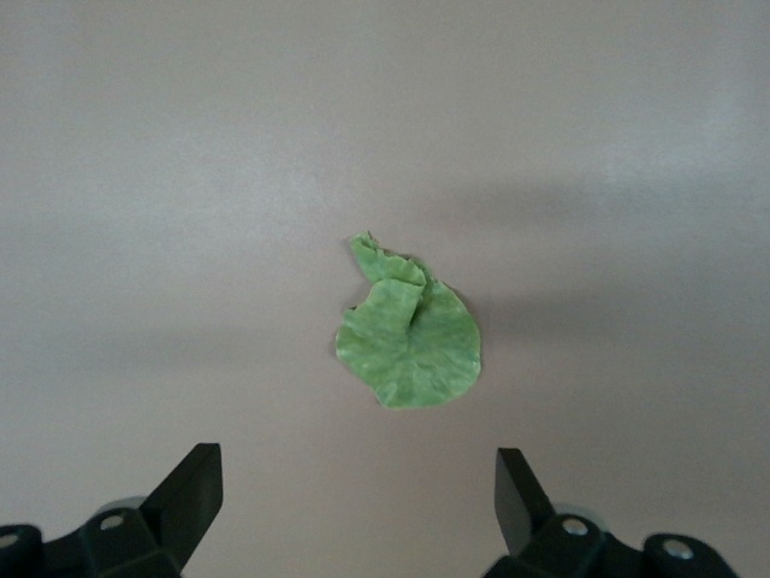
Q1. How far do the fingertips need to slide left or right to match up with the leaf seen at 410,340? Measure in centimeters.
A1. 2.7 centimeters to the right to line up with the leaf seen at 410,340.

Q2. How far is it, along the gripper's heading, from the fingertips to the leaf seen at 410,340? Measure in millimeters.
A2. The leaf seen at 410,340 is 207 millimeters ahead.

